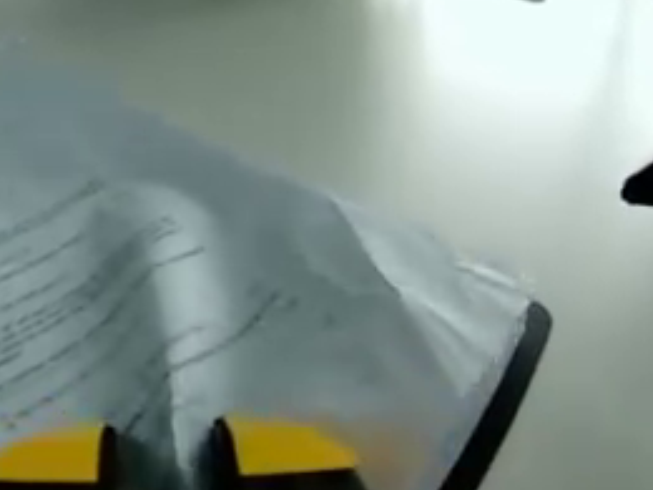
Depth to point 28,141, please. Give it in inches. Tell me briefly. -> The camera is 8.8 inches from point 28,141.
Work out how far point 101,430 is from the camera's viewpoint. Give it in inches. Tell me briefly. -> Somewhere near 3.9 inches.
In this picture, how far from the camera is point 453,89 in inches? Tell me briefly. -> It's roughly 13.7 inches from the lens.
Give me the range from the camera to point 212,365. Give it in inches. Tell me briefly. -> I'd say 5.4 inches.
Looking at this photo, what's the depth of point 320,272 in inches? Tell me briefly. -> 6.6 inches.
